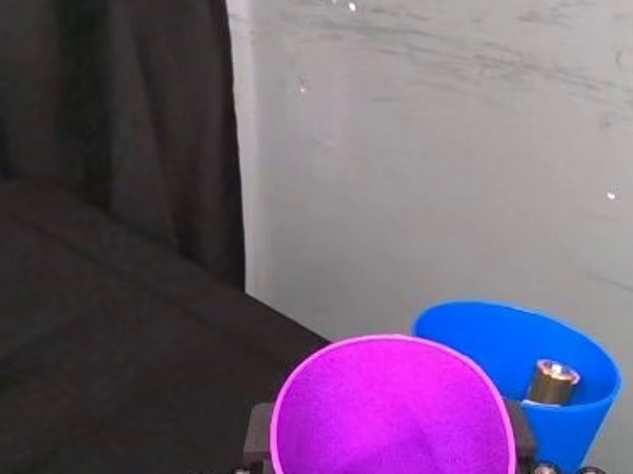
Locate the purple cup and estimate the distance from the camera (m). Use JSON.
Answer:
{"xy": [389, 432], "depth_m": 0.172}

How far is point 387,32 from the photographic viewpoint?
73.0 centimetres

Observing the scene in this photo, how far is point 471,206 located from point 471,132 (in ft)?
0.285

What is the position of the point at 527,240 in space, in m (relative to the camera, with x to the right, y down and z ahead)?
(0.226, 0.003, 0.705)

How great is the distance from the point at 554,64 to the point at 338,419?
1.746 ft

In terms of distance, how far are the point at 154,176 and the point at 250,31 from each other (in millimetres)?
236

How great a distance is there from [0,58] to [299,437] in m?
0.719

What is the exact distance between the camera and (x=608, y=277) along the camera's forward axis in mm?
654

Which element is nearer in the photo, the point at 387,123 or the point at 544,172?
the point at 544,172

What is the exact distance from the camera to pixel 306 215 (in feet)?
3.128

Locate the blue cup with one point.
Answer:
(492, 333)

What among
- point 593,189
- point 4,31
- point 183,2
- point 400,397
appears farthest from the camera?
point 183,2

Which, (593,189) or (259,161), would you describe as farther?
(259,161)

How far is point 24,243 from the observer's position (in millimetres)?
663

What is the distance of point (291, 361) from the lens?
494mm

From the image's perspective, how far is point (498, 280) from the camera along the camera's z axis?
0.753 metres

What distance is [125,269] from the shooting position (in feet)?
2.019

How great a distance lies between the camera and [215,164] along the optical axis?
922 millimetres

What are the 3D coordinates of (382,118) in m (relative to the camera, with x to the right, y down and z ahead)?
(0.078, -0.141, 0.784)
